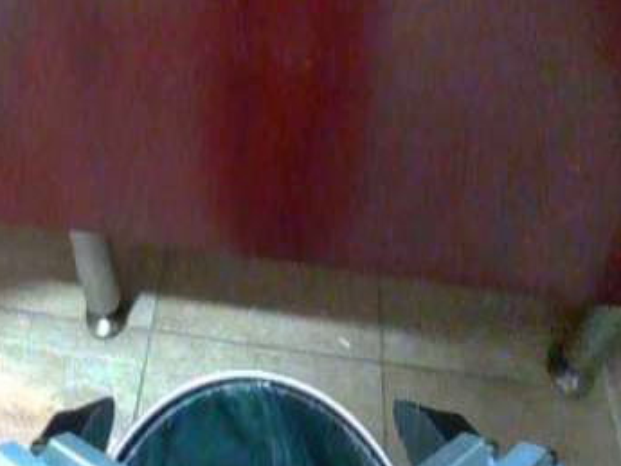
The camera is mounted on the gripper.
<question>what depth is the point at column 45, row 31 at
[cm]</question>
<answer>around 45.0cm</answer>
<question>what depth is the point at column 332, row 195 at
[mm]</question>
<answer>around 554mm</answer>
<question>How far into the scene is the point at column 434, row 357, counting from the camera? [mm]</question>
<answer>around 835mm</answer>
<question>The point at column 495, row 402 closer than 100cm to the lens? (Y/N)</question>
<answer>Y</answer>
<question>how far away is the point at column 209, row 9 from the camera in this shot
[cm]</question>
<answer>around 43.8cm</answer>
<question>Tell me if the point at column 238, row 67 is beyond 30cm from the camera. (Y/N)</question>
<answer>Y</answer>
